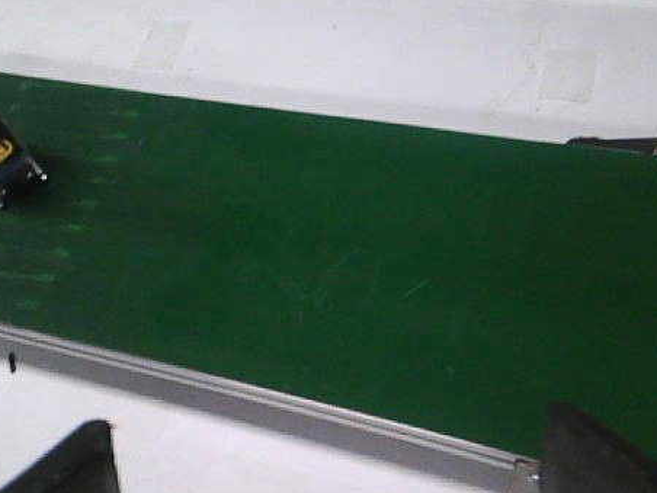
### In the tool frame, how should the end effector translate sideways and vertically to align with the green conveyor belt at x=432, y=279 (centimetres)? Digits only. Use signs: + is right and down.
(4.3, 4.2)

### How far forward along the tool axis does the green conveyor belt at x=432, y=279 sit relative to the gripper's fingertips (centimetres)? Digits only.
19.2

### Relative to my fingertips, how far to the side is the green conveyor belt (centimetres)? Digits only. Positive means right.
4.3

